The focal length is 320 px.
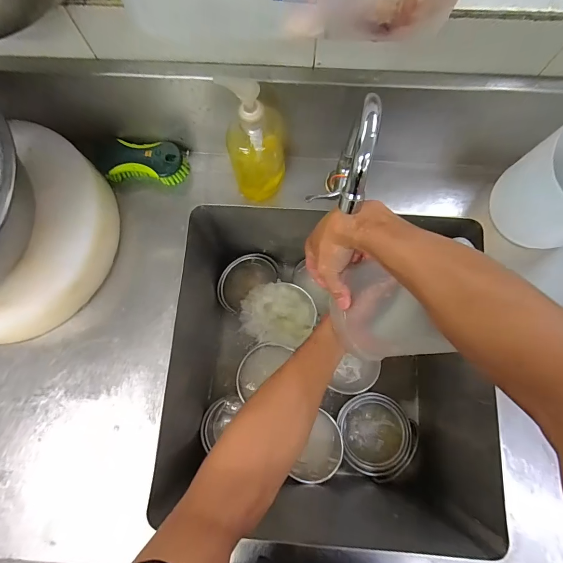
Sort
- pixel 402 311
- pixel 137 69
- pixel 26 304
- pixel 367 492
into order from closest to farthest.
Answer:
pixel 402 311, pixel 137 69, pixel 26 304, pixel 367 492

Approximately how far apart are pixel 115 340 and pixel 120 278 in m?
0.103

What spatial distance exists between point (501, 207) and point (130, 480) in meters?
0.721

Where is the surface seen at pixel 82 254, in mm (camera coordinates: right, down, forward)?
(-318, -43, 517)

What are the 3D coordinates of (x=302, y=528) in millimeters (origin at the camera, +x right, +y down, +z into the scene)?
(41, 485, 635)

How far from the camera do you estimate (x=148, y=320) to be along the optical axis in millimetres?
534

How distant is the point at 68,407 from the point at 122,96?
1.714 feet

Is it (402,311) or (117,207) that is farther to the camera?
(117,207)

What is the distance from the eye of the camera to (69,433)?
1.653ft

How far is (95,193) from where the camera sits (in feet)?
1.712

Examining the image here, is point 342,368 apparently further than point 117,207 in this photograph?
Yes

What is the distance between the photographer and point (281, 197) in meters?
0.636

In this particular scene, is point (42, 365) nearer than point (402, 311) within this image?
No

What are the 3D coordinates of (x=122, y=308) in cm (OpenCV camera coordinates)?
(-26.7, 4.6, 54.1)

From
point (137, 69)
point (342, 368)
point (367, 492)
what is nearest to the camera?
point (137, 69)

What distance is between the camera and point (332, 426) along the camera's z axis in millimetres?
752

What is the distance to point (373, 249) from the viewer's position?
315 mm

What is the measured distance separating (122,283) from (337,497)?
1.950 ft

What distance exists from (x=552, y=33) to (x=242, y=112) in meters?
0.377

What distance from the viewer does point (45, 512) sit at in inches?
18.69

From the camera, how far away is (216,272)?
761mm

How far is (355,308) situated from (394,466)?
50.2cm

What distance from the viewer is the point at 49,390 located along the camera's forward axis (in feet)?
1.682
